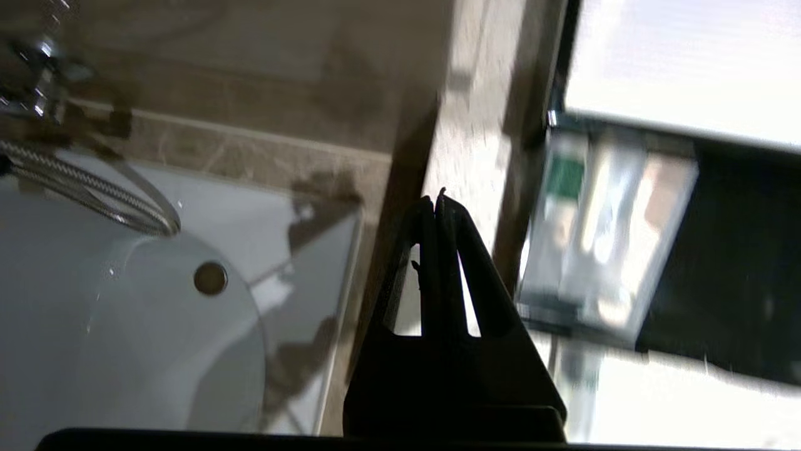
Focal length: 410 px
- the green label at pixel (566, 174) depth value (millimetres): 318
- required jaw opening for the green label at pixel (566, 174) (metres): 0.026
